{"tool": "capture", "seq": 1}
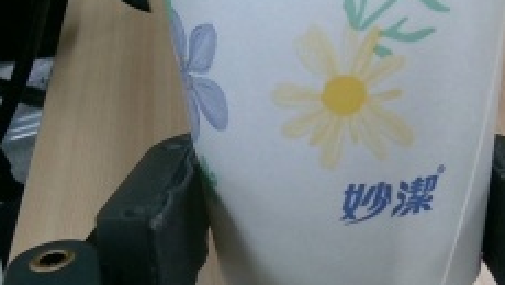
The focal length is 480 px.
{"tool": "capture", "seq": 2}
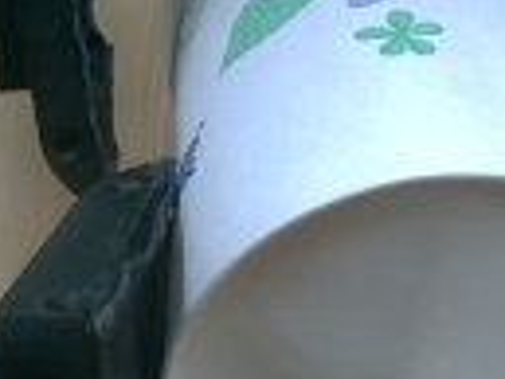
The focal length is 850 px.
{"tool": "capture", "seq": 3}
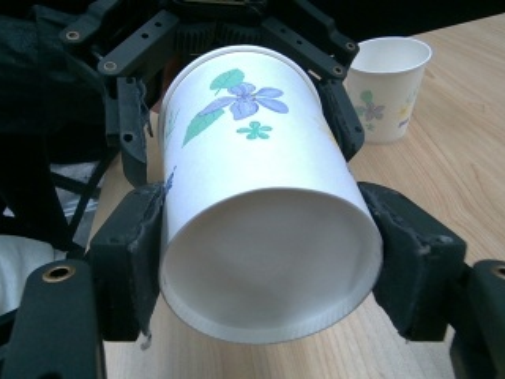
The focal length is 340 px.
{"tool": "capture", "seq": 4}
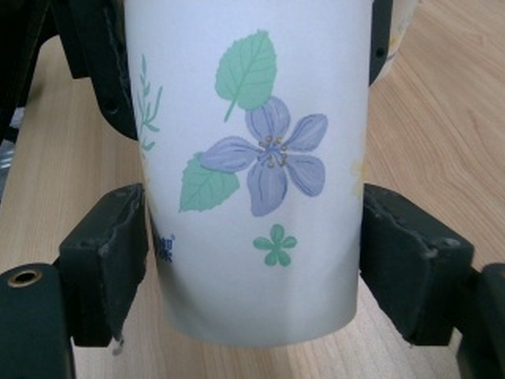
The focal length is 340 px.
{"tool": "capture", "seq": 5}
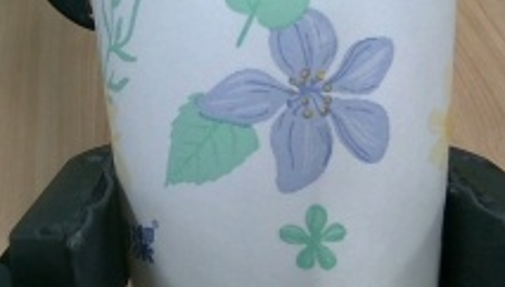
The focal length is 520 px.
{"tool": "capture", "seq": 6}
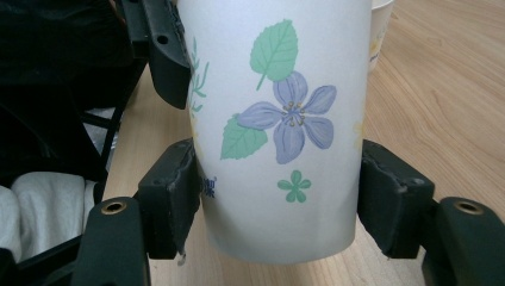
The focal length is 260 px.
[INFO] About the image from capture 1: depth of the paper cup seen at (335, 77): 2.6 inches
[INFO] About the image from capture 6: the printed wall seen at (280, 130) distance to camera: 2.7 inches
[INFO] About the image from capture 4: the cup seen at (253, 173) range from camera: 2.7 inches
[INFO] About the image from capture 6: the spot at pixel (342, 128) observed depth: 2.8 inches
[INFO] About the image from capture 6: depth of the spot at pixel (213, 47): 2.7 inches
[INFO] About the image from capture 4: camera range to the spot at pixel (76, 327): 2.6 inches
